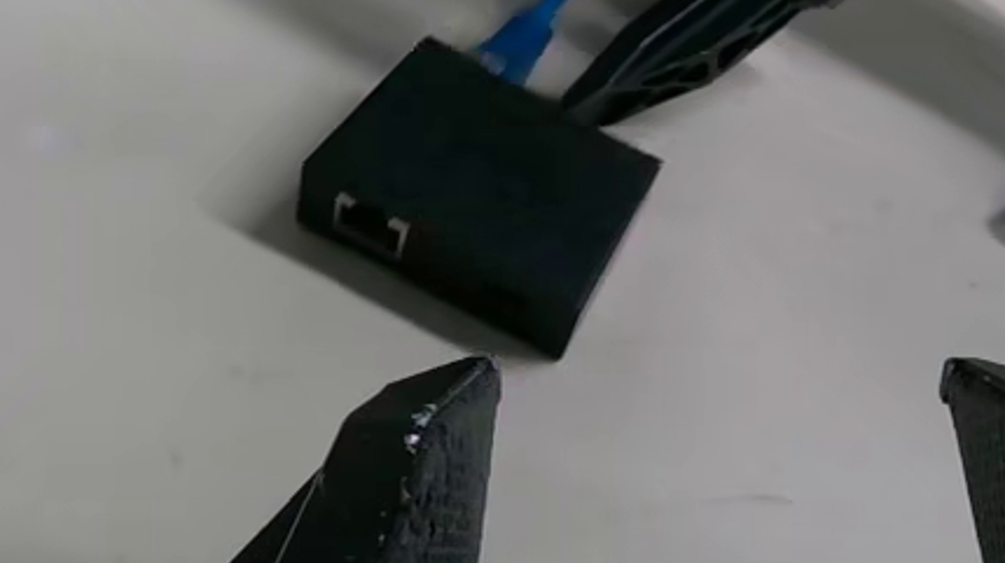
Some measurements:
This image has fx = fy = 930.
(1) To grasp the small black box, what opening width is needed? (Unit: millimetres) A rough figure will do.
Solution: 54
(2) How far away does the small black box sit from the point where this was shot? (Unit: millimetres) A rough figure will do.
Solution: 169
